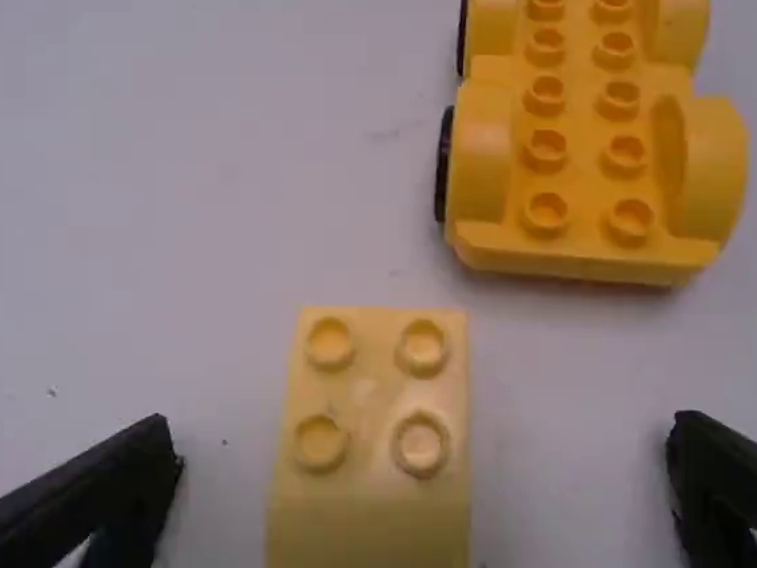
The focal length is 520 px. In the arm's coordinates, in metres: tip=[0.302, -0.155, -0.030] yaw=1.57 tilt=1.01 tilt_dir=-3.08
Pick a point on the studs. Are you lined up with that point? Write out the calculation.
Studs: pixel (422, 444)
Going straight down, the gripper lands at: (423, 441)
Offset right in the picture ~ 0.001 m
Offset up in the picture ~ -0.004 m
Picture right, in the arm's axes = (cos(yaw), sin(yaw)) = (cos(1.57), sin(1.57)) = (0.001, 1.000)
Picture up, in the arm's axes = (-sin(yaw), cos(yaw)) = (-1.000, 0.001)
Move = offset right * picture right + offset up * picture up = 0.001 * (0.001, 1.000) + (-0.004) * (-1.000, 0.001) = (0.004, 0.001) m
Target = tip + move = (0.302, -0.155) + (0.004, 0.001) = (0.306, -0.154) m
Length of the move = sqrt(0.004**2 + 0.001**2) = 0.004 m
Lined up (within 0.02 m)? 0.004 < 0.02, so yes
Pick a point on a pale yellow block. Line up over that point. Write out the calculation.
Pale yellow block: pixel (371, 520)
Going straight down, the gripper lands at: (423, 441)
Offset right in the picture ~ -0.006 m
Offset up in the picture ~ -0.014 m
Picture right, in the arm's axes = (cos(yaw), sin(yaw)) = (cos(1.57), sin(1.57)) = (0.001, 1.000)
Picture up, in the arm's axes = (-sin(yaw), cos(yaw)) = (-1.000, 0.001)
Move = offset right * picture right + offset up * picture up = -0.006 * (0.001, 1.000) + (-0.014) * (-1.000, 0.001) = (0.014, -0.006) m
Target = tip + move = (0.302, -0.155) + (0.014, -0.006) = (0.316, -0.161) m
Length of the move = sqrt(0.014**2 + (-0.006)**2) = 0.015 m
Already lined up (within 0.02 m)? 0.015 < 0.02, so yes
